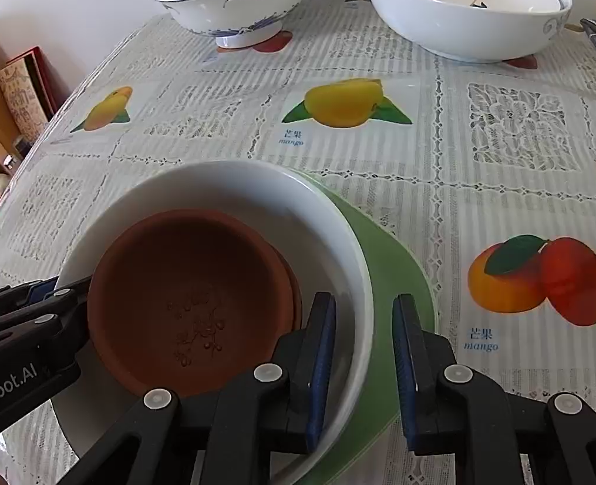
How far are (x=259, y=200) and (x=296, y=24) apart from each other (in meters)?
0.297

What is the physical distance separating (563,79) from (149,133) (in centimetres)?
36.7

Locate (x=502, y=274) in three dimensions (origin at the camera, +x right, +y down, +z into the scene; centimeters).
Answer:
(10.3, 1.8, 16.4)

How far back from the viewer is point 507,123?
0.704 ft

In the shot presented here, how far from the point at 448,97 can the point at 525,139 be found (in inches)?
2.51

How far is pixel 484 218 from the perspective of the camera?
7.15 inches

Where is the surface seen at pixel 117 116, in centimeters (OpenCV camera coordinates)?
(-18.1, -11.5, 30.6)

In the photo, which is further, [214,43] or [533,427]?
[214,43]

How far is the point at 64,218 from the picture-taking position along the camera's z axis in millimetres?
247

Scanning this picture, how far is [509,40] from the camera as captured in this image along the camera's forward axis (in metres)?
0.206

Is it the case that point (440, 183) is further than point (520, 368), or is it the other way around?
point (440, 183)

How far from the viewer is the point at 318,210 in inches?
4.95

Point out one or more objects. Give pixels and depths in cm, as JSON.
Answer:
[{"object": "white bowl", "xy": [265, 189], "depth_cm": 13.9}]

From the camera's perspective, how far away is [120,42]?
421 mm

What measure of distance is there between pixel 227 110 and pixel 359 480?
0.260m

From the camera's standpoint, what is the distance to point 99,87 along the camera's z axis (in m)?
0.351

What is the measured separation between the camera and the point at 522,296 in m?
0.155

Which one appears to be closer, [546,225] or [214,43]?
[546,225]
